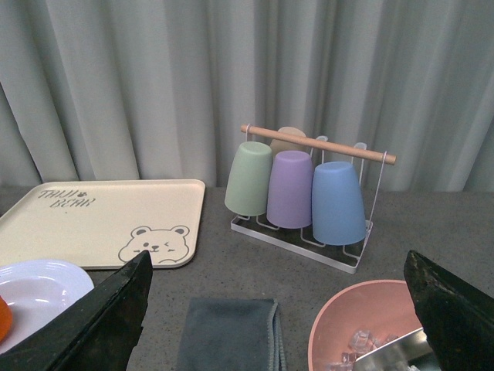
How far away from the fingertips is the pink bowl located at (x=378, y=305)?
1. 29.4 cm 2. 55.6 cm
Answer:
1.
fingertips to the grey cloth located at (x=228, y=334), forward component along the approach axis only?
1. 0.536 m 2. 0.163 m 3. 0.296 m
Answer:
2.
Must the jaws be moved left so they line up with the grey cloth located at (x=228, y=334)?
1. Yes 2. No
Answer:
1.
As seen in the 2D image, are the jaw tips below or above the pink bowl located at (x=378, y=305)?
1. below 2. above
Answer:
2.
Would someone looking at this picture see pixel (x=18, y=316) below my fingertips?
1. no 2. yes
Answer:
2.
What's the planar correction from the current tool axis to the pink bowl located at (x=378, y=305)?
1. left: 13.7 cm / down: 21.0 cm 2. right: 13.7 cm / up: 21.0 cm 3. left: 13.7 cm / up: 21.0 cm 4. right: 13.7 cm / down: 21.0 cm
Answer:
4.
